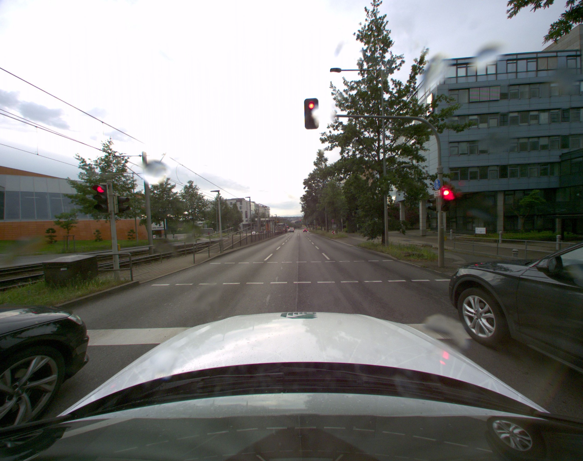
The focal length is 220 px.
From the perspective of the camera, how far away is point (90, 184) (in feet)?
90.1

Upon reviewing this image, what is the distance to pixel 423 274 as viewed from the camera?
7.21m

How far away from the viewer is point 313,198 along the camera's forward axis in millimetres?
46243

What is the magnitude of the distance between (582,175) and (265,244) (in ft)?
127

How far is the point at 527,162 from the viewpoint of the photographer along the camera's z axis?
2844 cm

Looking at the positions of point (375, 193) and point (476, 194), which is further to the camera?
point (476, 194)

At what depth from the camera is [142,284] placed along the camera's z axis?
6.52 m

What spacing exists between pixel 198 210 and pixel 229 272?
49.7 metres

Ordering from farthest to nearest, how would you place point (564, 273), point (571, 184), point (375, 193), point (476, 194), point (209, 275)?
point (476, 194) → point (571, 184) → point (375, 193) → point (209, 275) → point (564, 273)

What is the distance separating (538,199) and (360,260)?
95.8ft

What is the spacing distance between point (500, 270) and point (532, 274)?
0.44m

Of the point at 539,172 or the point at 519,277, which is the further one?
the point at 539,172

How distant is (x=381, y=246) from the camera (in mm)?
15300

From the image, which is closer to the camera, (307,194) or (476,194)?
(476,194)

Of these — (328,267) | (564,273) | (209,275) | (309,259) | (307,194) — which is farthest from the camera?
(307,194)

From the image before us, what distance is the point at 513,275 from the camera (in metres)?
2.43

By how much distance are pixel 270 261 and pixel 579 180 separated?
1568 inches

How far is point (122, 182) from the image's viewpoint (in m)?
31.8

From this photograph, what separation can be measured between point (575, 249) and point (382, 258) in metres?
9.26

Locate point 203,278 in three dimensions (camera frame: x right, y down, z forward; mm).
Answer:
(-3025, 1597, 7185)

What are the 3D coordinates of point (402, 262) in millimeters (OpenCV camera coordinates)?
(4706, 1456, 9600)

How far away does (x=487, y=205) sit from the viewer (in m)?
29.6

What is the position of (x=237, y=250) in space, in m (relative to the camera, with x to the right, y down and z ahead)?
(-4.49, 1.63, 16.75)
